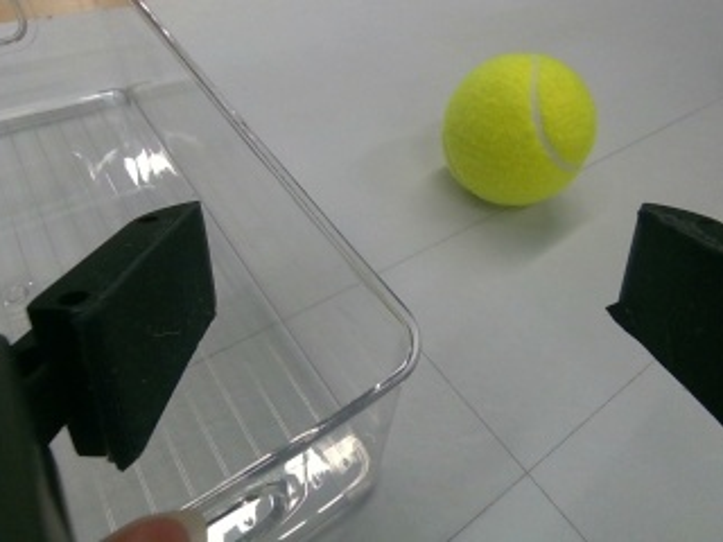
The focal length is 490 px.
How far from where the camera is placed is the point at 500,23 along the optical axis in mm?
364

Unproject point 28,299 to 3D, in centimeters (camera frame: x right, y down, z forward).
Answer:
(-12.1, 1.0, 18.3)

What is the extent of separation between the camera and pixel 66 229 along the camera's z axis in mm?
207

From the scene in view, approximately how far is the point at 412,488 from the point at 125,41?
1.037ft

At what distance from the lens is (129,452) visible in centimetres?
7.3

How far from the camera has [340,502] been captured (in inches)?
5.47

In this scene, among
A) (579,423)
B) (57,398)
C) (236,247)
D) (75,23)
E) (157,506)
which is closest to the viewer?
(57,398)

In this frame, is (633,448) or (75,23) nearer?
(633,448)

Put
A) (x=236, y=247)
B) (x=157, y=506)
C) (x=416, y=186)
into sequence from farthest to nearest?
(x=416, y=186) > (x=236, y=247) > (x=157, y=506)

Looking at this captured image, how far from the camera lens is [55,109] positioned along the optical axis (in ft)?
0.86

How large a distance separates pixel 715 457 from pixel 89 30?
1.321 ft

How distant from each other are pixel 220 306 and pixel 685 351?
0.14 meters

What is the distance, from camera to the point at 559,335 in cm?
18.0

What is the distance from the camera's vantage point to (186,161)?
23.7 cm

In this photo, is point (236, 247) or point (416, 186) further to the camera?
point (416, 186)

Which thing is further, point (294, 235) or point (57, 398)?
point (294, 235)

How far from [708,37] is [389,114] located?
0.31 m

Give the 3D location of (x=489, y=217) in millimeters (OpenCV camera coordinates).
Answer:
(58, -24, 220)

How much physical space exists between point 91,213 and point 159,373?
162mm

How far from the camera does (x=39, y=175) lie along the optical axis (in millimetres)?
229

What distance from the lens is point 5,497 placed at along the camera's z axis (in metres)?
0.05

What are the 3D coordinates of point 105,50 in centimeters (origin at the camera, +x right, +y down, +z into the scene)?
(-15.8, -13.6, 30.7)

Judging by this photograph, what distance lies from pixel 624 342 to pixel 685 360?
11.1cm
